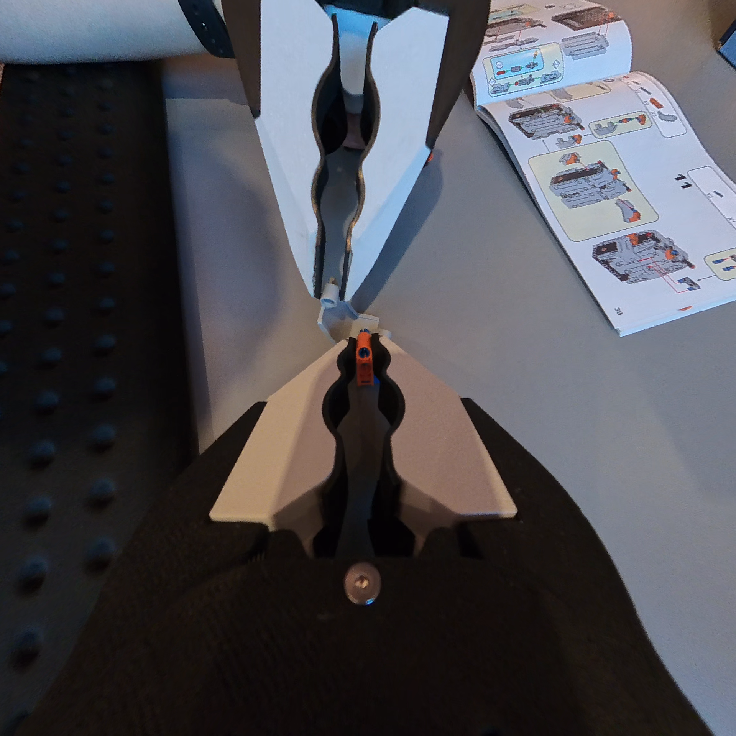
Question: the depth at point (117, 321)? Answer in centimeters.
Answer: Somewhere near 14.5 cm.

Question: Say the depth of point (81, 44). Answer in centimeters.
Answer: 19.1 cm from the camera.

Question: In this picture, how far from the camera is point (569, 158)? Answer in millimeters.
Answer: That's 198 mm.

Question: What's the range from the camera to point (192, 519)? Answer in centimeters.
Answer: 6.3 cm or so.

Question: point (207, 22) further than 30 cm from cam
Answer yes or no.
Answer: No.

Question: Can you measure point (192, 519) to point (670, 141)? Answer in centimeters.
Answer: Looks like 32.8 cm.

